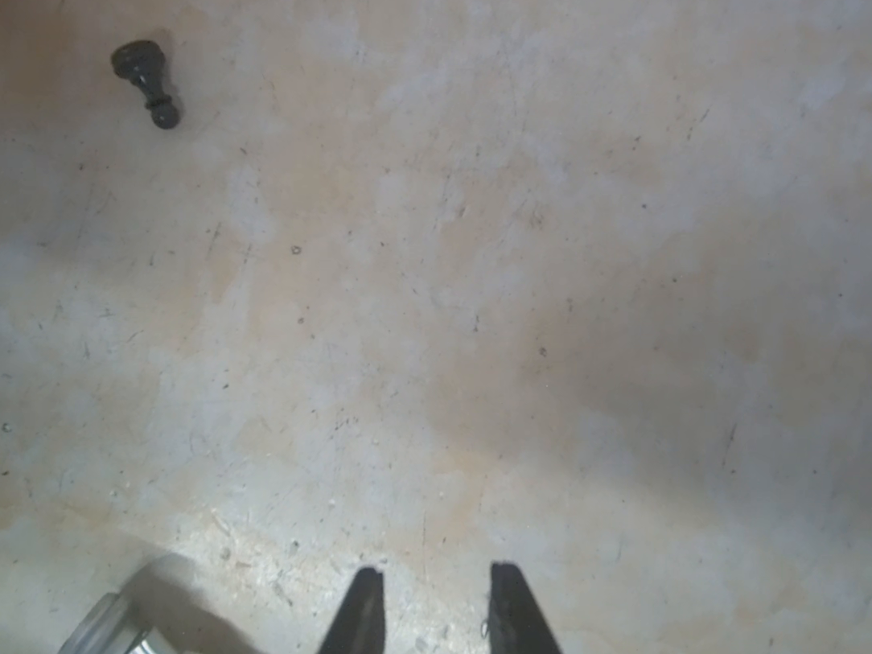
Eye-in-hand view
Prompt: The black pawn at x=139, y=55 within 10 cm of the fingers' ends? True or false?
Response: False.

